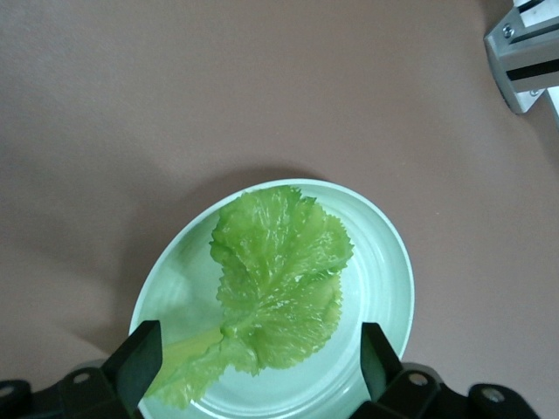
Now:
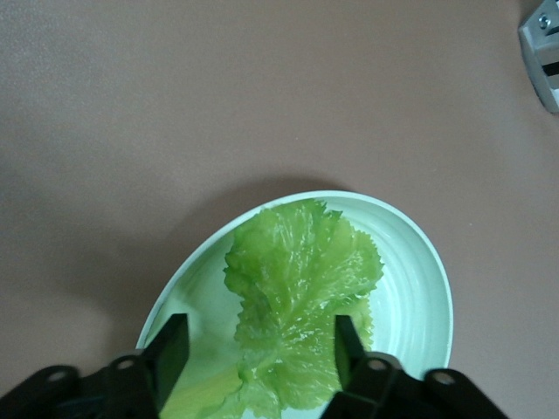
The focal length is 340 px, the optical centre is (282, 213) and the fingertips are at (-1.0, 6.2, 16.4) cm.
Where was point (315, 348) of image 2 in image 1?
[290, 315]
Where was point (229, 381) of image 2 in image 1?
[212, 334]
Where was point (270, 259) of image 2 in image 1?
[250, 236]
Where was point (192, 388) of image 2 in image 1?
[182, 341]
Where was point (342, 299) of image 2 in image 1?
[315, 274]
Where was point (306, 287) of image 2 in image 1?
[282, 262]
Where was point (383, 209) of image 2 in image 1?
[352, 197]
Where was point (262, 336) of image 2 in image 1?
[240, 298]
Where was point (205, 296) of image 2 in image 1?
[195, 266]
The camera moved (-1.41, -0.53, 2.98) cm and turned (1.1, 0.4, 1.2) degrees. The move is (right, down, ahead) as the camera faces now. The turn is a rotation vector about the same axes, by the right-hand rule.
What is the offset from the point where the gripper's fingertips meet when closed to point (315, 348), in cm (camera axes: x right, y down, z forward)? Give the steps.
Same point in image 1: (290, 315)
Lens distortion: small
Without the rotation = (290, 315) rotated by (-1.1, -0.4, -1.2) degrees = (290, 322)
Disparity in y = 322 − 348 = -26 px
Pixels from centre = 322 − 213 = 109 px
Depth = (focal length × move down − pixels from centre × move ahead) ÷ disparity = (340 × (-0.53) − 109 × 2.98) ÷ (-26) = (-180.2 − 324.82) ÷ (-26) = -505.02 ÷ (-26) = 19.4 cm
Right of the camera = (x − centre x) × depth ÷ focal length = (315 − 282) × 19.4 ÷ 340 = 1.9 cm
Down from the camera = (y − centre y) × depth ÷ focal length = (348 − 213) × 19.4 ÷ 340 = 7.7 cm
From the fingertips = (right, down, depth) − fingertips = (1.9, 7.7, 19.4) − (-1.0, 6.2, 16.4) = (2.9, 1.5, 3.0) cm
Between the fingers? no
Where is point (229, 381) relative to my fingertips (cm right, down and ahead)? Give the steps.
Same point in image 1: (212, 334)
Lens distortion: small
Without the rotation = (212, 334) rotated by (-1.1, -0.4, -1.2) degrees = (212, 343)
Disparity in y = 343 − 381 = -38 px
Pixels from centre = 343 − 213 = 130 px
Depth = (focal length × move down − pixels from centre × move ahead) ÷ disparity = (340 × (-0.53) − 130 × 2.98) ÷ (-38) = (-180.2 − 387.4) ÷ (-38) = -567.6 ÷ (-38) = 14.9 cm
Right of the camera = (x − centre x) × depth ÷ focal length = (229 − 282) × 14.9 ÷ 340 = -2.3 cm
Down from the camera = (y − centre y) × depth ÷ focal length = (381 − 213) × 14.9 ÷ 340 = 7.4 cm
From the fingertips = (right, down, depth) − fingertips = (-2.3, 7.4, 14.9) − (-1.0, 6.2, 16.4) = (-1.3, 1.2, -1.5) cm
Between the fingers? maybe
